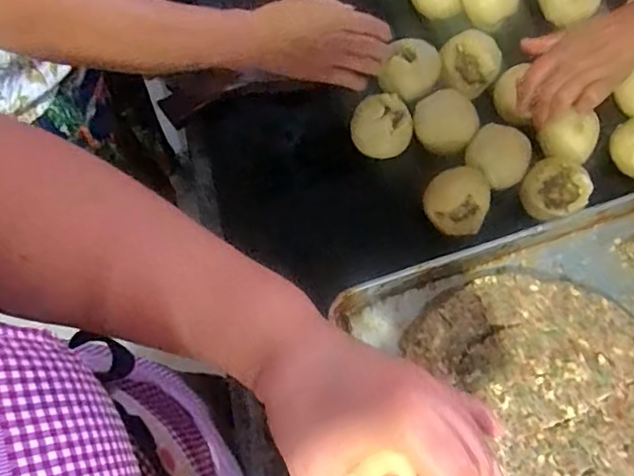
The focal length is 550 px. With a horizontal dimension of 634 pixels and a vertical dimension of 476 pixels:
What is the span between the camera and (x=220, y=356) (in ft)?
0.959

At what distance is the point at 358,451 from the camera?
0.888 feet

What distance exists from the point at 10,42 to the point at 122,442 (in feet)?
1.127

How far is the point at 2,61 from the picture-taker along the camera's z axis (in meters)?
0.609

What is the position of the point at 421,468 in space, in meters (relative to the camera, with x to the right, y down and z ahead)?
(0.050, 0.111, 0.260)

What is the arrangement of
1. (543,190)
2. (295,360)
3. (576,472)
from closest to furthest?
(295,360) < (576,472) < (543,190)

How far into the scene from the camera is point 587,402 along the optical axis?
0.544 m

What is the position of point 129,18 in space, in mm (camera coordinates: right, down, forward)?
(-154, -183, 484)

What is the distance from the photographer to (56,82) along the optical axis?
678 millimetres

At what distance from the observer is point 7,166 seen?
1.003ft

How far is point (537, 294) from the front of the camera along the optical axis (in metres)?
0.583

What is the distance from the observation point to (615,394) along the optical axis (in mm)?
541

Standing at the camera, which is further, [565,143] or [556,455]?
[565,143]

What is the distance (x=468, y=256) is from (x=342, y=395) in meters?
0.377

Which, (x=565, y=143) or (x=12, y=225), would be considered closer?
(x=12, y=225)

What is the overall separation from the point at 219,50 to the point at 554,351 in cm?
45.4

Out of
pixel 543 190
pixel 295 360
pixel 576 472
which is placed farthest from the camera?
pixel 543 190

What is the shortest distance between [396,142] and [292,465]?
472 mm

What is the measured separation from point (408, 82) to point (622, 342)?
38.9cm

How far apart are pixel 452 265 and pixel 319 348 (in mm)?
380

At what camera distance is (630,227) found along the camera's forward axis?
0.658 metres

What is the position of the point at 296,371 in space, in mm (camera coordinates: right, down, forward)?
(-10, 69, 287)
